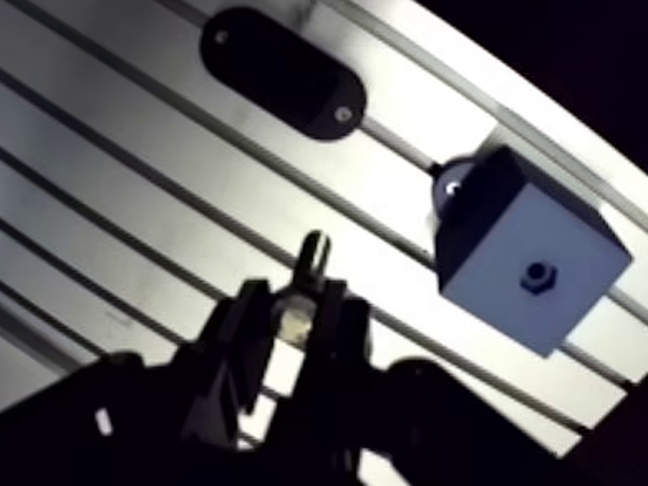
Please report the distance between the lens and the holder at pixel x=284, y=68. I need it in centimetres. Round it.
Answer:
34cm
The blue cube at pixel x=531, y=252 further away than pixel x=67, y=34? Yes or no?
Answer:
no
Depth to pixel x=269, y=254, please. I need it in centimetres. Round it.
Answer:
40cm
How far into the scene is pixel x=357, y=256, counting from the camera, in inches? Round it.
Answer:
16in
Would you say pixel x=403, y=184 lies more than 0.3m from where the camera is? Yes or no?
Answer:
yes
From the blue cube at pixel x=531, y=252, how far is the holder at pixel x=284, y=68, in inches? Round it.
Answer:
7in
